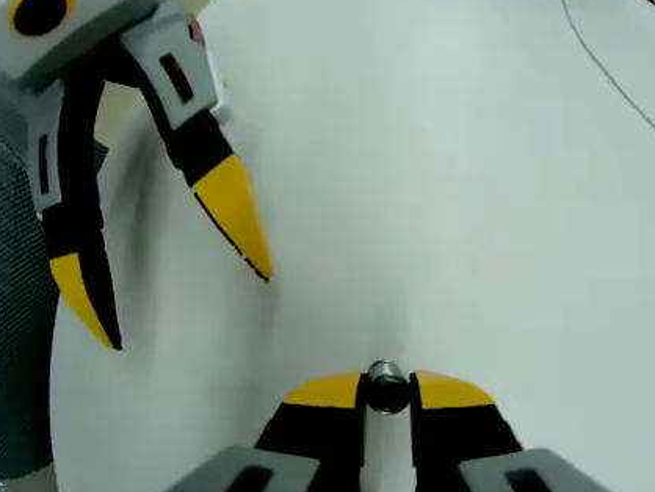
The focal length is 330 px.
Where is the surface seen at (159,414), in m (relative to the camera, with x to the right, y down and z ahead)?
(-0.106, 0.101, 0.163)

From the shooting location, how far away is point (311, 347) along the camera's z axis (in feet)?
0.548

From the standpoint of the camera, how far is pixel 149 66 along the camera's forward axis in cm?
10.5

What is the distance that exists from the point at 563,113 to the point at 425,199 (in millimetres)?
142

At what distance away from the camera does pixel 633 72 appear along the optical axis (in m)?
0.197

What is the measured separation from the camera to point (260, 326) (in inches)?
6.76

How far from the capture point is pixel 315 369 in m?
0.163

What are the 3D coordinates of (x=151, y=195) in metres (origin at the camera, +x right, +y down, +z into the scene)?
(-0.121, -0.031, 0.199)

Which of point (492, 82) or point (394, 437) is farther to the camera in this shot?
point (492, 82)

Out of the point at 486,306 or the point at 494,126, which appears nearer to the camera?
the point at 486,306

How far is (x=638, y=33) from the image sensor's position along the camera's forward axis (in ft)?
0.706

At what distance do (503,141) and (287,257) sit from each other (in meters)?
0.156

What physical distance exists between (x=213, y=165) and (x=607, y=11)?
1.608ft

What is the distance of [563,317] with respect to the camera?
0.508 ft

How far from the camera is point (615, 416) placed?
13.2 centimetres

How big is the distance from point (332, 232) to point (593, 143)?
20.6cm

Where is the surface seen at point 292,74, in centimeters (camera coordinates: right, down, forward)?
(-3.0, -12.2, 21.5)

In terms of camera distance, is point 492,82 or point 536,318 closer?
point 536,318

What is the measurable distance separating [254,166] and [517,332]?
18.2 cm

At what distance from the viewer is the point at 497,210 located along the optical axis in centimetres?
17.6

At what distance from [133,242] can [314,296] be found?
126mm
